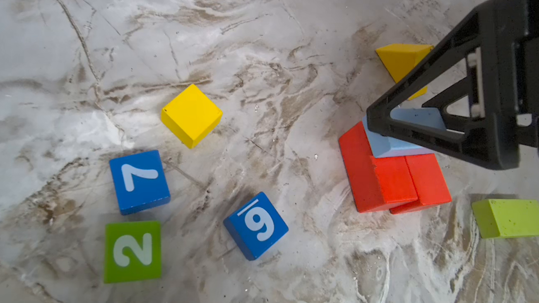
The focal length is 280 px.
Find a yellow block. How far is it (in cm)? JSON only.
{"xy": [400, 57], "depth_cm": 26.0}
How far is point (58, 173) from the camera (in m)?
0.171
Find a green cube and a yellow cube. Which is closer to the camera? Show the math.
Green cube: at (133, 252), depth: about 15.4 cm
Yellow cube: at (191, 114), depth: about 18.9 cm
Comparison: 15.4 < 18.9
Closer to the camera: green cube
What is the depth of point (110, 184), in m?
0.177
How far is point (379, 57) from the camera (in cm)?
27.9
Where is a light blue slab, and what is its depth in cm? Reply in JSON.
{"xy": [386, 147], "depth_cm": 18.8}
